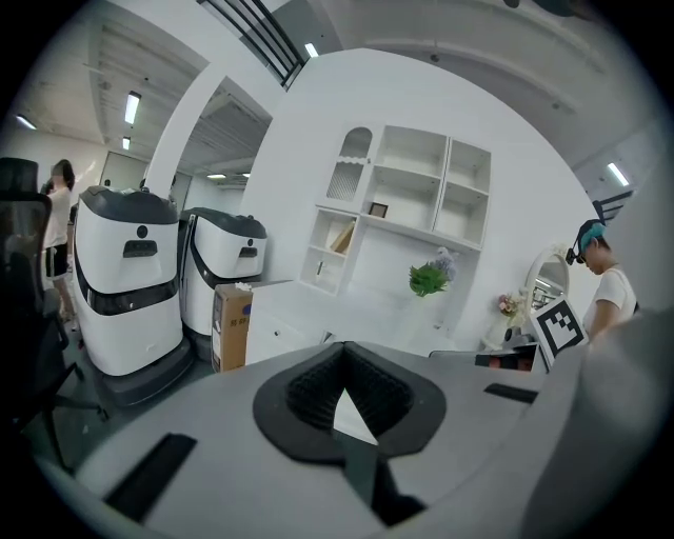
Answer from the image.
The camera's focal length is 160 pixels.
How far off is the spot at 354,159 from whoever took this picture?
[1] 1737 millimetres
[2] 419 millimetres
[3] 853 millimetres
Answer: 3
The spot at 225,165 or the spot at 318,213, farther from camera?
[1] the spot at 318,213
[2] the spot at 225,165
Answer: 2
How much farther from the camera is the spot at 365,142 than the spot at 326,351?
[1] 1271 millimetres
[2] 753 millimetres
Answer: 2
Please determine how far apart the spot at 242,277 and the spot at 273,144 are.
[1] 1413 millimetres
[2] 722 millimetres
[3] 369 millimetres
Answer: 1
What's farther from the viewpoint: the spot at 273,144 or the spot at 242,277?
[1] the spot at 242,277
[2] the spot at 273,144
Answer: 2
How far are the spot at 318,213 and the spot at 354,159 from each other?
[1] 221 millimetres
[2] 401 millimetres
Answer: 2
